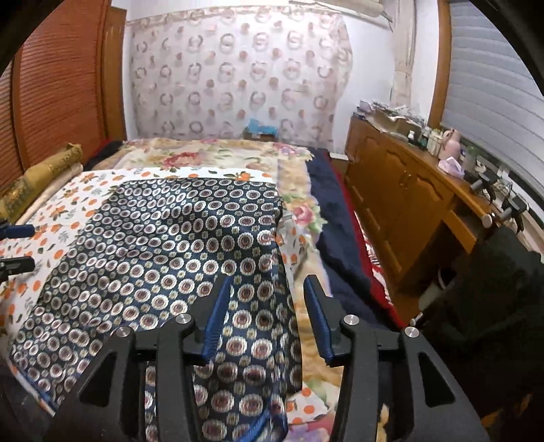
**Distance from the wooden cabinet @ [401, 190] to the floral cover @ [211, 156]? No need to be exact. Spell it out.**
One hundred eighteen centimetres

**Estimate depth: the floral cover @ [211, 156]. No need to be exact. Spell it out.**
One hundred seventeen centimetres

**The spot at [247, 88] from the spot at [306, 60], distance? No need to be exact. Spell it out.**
Sixty-four centimetres

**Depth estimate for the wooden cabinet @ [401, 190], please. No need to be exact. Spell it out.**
One hundred nine centimetres

